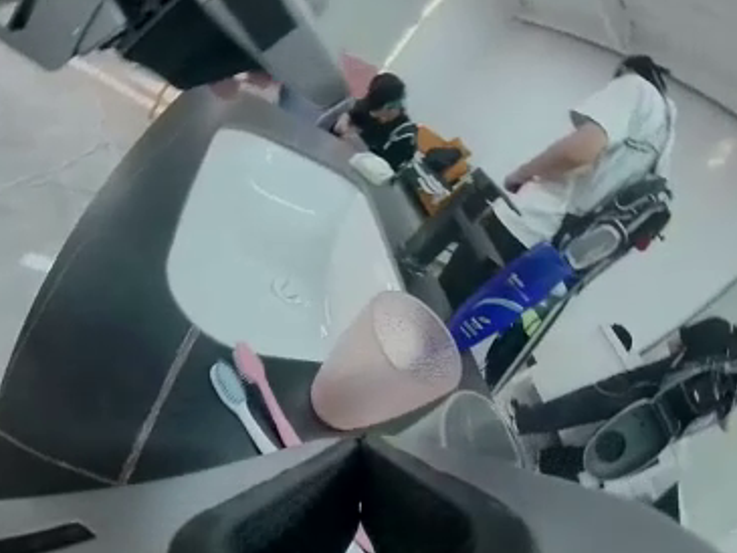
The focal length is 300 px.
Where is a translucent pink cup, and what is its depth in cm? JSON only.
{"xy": [384, 362], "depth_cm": 17.4}
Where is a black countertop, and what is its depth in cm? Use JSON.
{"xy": [89, 362], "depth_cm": 14.6}
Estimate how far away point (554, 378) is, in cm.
179.8
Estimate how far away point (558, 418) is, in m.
1.507
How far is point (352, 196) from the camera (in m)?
0.603
